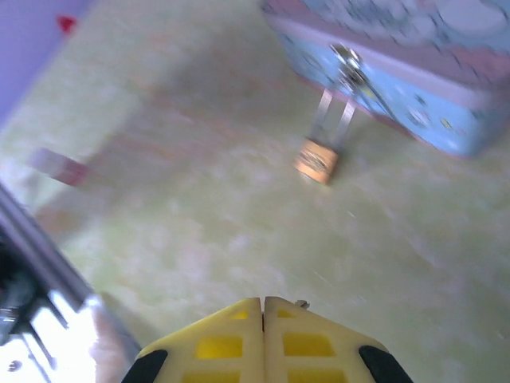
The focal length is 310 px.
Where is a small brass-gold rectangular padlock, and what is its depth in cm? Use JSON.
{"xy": [315, 161], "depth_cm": 22.6}
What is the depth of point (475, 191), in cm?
19.0
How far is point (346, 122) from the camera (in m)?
0.245
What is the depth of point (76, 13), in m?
0.610
